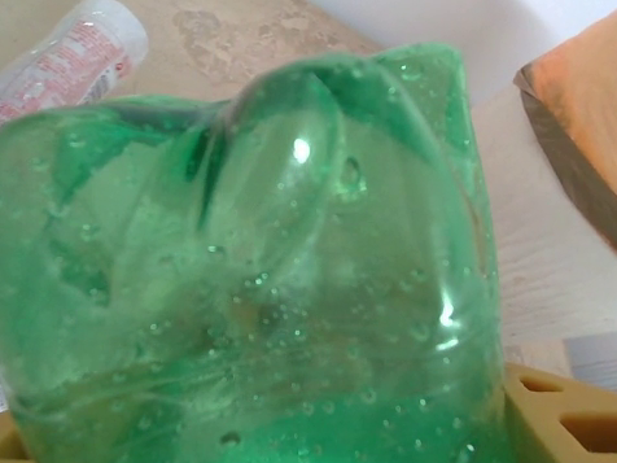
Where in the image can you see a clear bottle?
(42, 74)

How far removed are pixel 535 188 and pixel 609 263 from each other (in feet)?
0.234

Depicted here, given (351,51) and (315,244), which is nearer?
(315,244)

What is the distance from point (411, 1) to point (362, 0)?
2.57 inches

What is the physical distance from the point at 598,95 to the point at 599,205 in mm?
75

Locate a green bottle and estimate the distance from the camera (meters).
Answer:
[249,283], 0.073 meters

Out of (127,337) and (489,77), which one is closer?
(127,337)

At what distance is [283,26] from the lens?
564 millimetres

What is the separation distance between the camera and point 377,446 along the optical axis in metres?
0.063

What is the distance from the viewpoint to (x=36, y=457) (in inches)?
2.48

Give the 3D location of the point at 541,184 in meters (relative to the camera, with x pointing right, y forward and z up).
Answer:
(0.169, 0.360, 0.034)

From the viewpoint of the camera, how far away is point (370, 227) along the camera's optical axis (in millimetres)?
76

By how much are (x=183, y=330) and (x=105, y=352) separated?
0.010m

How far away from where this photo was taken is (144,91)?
1.344 feet

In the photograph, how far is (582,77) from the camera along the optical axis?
1.138 feet

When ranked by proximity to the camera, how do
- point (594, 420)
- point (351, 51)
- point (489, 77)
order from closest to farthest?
point (594, 420)
point (351, 51)
point (489, 77)

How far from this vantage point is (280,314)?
71 millimetres

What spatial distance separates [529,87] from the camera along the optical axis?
39.0cm

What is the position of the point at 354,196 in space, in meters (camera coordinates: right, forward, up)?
(0.007, 0.078, 0.005)
